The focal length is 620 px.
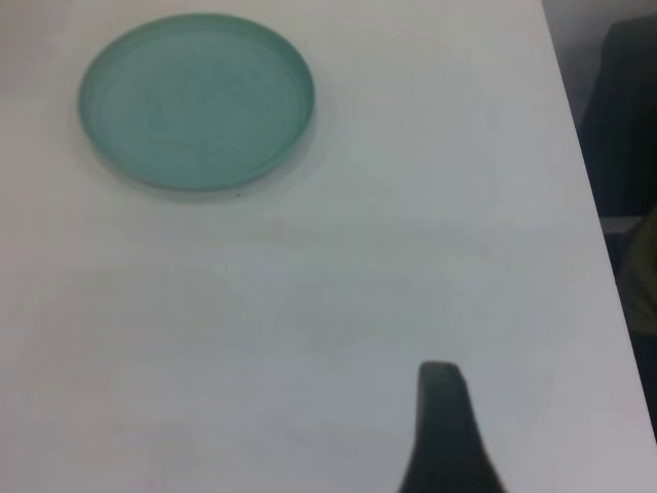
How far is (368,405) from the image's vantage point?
17.47 inches

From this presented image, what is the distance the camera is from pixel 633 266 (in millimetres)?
744

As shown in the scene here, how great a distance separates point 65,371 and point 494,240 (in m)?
0.34

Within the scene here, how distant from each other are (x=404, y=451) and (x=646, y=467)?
163 millimetres

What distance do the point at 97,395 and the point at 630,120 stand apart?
2.960ft

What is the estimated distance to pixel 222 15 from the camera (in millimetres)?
599

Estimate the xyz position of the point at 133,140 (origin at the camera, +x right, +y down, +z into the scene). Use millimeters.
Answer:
(-161, -95, 536)

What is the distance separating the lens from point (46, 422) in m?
0.42

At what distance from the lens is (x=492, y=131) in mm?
574

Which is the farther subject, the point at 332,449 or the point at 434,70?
the point at 434,70

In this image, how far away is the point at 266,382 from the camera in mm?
448

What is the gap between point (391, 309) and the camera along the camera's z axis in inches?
18.98

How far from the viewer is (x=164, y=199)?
0.52 m

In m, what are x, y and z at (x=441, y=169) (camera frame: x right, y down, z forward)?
(0.104, -0.072, 0.549)

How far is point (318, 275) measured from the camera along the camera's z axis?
494 mm

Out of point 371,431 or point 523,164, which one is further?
point 523,164

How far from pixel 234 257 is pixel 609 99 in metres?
0.75

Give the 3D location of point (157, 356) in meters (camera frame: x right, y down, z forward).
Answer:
(-0.119, 0.076, 0.453)

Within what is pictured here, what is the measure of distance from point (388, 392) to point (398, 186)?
18.3 centimetres

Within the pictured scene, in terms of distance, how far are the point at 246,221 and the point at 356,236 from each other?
0.300ft

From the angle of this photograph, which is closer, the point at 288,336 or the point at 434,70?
the point at 288,336
